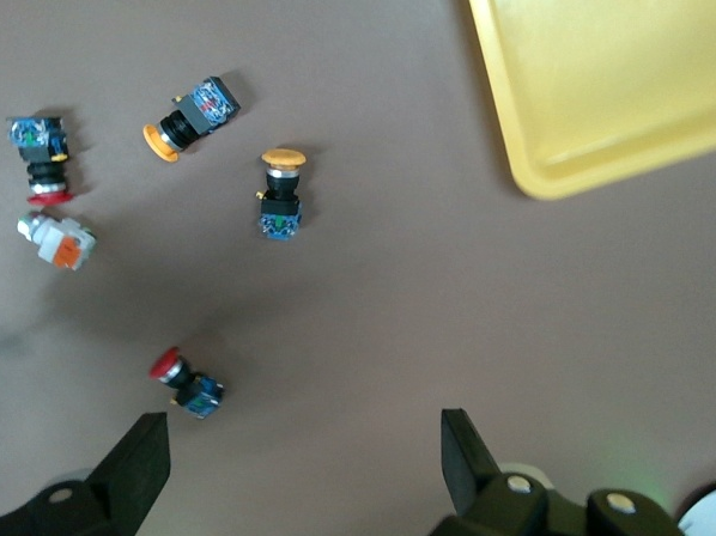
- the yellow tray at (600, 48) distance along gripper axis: 237 millimetres.
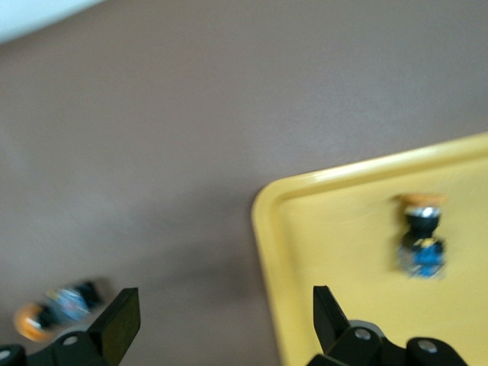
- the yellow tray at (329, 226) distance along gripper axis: 147 millimetres.
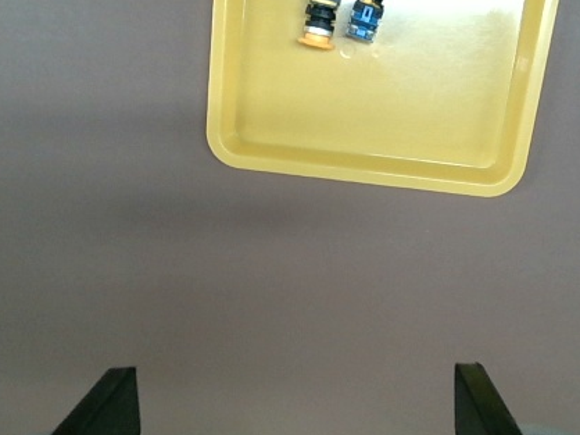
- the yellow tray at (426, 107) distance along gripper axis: 416 millimetres.
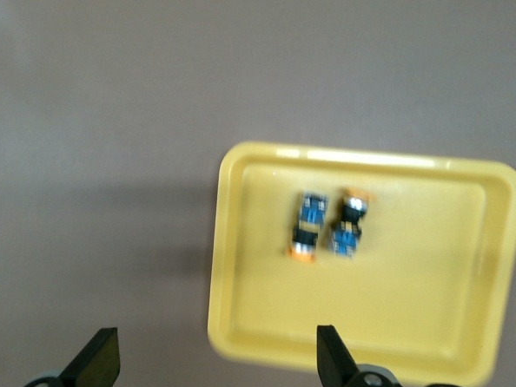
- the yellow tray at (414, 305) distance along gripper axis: 235 millimetres.
